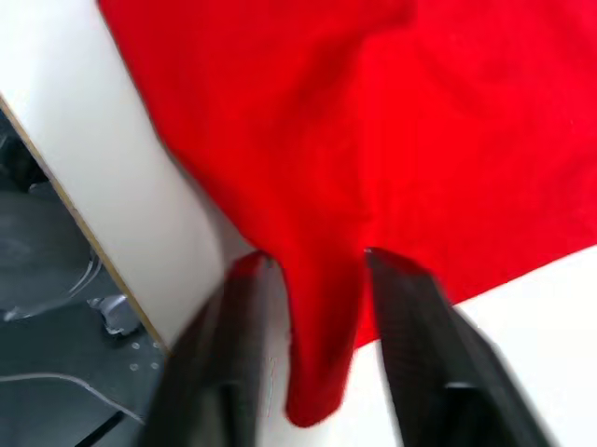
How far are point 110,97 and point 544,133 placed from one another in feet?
0.502

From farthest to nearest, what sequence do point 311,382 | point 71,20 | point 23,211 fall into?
point 23,211 > point 71,20 > point 311,382

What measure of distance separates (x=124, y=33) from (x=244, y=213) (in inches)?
3.03

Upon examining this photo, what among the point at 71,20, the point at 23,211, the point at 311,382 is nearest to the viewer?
the point at 311,382

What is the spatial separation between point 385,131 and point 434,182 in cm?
2.3

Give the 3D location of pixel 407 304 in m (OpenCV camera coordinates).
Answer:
(0.021, 0.016, 0.071)

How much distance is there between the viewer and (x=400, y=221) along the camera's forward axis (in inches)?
4.48

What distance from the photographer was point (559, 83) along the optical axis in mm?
137

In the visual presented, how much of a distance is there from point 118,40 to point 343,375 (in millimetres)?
127

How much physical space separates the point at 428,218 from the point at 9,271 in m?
0.278

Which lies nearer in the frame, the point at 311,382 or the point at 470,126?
the point at 311,382

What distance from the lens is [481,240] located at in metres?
0.119

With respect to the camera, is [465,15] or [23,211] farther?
[23,211]

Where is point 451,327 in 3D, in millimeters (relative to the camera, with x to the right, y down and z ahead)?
(28, 20, 66)

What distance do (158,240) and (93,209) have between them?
2.2cm

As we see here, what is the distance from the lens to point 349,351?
9.3 cm

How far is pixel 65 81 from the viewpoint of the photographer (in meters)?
0.120

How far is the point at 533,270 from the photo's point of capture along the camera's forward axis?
12.2 centimetres

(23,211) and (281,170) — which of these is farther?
(23,211)

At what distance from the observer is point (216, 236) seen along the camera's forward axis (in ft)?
0.361

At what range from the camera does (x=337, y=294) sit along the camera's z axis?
9.6cm

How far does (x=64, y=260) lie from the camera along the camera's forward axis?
281 mm

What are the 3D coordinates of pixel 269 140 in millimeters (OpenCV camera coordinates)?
(-9, -24, 108)
